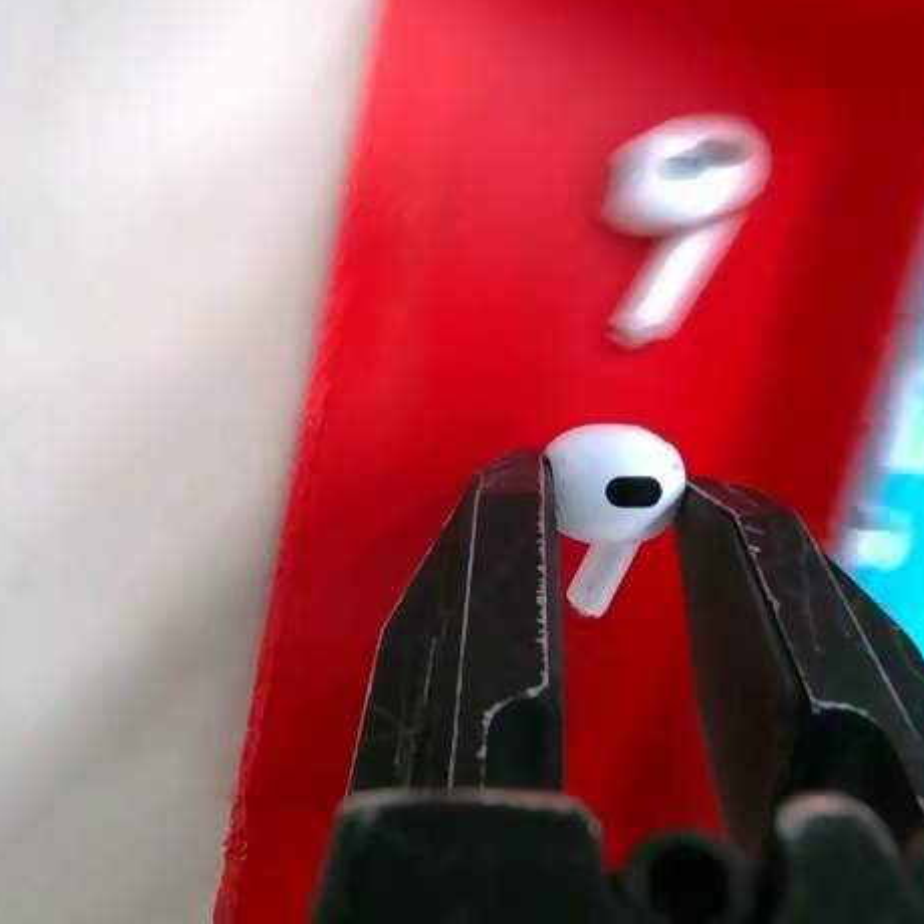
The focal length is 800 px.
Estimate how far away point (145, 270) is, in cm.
11.0
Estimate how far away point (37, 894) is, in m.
0.13
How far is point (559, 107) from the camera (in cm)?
11.4
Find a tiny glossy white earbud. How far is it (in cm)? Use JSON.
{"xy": [681, 185], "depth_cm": 10.8}
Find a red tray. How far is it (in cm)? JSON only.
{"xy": [481, 276], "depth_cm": 11.8}
